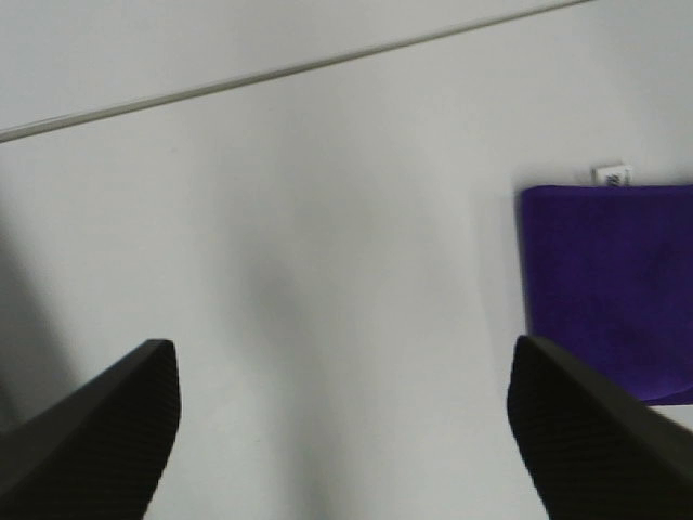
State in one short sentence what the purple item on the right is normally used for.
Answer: It looks like a cloth or towel, which is normally used for wiping or drying things.
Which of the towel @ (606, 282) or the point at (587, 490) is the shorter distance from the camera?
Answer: The point at (587, 490).
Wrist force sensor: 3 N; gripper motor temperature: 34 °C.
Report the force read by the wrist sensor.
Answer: 3 N
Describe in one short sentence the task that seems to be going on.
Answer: The robot seems to be folding or moving a purple cloth on a white surface.
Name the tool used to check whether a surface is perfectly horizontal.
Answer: A spirit level
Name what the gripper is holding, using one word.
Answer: Nothing
